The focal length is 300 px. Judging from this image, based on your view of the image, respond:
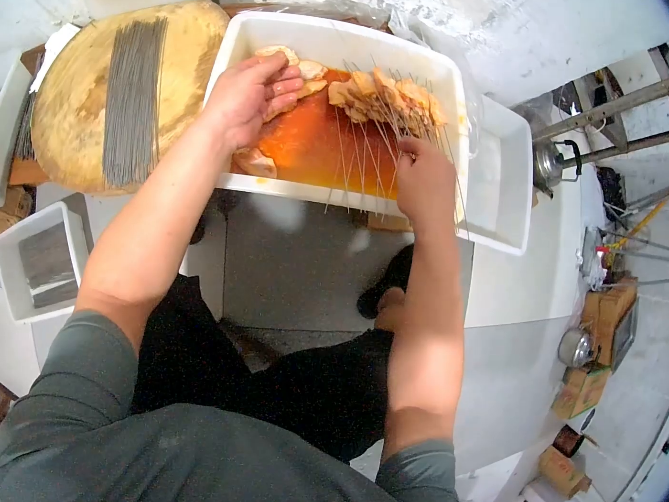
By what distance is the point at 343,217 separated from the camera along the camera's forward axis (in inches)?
32.56

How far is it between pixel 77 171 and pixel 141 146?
137 millimetres

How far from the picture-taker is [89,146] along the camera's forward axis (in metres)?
0.354

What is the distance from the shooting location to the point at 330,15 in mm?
482

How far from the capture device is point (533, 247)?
858 mm

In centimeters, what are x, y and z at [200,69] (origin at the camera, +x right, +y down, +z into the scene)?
(-22.1, -32.1, 40.4)

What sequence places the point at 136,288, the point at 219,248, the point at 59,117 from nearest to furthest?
the point at 136,288, the point at 59,117, the point at 219,248

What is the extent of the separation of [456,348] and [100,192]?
56.1 centimetres

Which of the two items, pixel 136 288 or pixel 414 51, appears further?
pixel 414 51

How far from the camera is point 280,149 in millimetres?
493

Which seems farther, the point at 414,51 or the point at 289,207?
the point at 289,207

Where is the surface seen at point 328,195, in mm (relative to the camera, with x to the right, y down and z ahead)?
(-7, -73, 385)

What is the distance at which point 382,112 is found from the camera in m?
0.452

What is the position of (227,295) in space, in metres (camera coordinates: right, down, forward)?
(-0.292, 0.124, 0.764)

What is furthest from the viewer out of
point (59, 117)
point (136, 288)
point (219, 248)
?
point (219, 248)

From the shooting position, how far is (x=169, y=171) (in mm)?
246

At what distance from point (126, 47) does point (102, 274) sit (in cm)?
47.3

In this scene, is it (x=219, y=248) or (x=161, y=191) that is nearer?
(x=161, y=191)

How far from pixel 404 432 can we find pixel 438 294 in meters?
0.161

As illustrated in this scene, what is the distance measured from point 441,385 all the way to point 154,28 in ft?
2.457

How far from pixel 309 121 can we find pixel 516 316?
3.043ft

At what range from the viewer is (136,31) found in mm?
358

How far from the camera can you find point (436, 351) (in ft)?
0.988
